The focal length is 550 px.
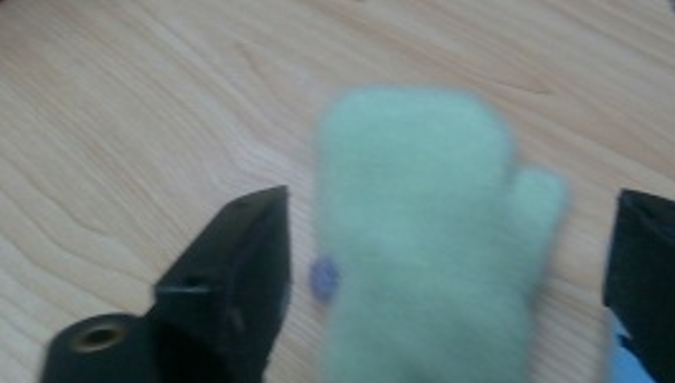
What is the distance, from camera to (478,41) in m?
0.245

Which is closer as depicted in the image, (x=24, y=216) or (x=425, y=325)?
(x=425, y=325)

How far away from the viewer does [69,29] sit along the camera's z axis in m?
0.261

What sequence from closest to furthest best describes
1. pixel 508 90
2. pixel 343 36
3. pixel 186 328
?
pixel 186 328, pixel 508 90, pixel 343 36

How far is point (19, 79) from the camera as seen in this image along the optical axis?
9.64 inches

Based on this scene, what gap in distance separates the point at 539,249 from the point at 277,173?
0.323 ft

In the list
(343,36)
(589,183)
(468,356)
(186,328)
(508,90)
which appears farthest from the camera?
(343,36)

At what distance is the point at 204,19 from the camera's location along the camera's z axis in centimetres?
26.1

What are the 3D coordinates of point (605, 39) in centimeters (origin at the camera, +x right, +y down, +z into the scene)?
(12.2, -7.0, 24.1)

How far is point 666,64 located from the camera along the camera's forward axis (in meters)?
0.231

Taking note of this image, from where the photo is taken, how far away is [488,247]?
16.7 centimetres

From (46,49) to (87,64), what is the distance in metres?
0.022

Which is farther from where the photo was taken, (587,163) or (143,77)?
(143,77)

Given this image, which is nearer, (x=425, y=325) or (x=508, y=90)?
(x=425, y=325)

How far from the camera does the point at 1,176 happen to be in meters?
0.218

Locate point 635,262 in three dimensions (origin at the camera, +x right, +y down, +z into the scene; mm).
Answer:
(48, 11, 83)

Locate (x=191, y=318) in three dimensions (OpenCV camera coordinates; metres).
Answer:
(-0.018, 0.016, 0.071)

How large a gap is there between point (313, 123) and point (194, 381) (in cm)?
15.9

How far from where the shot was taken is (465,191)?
176 mm

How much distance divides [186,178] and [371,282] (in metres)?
0.088

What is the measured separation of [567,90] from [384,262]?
0.121 metres

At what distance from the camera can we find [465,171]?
0.179 metres

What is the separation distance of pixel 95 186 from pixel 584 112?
0.633 feet
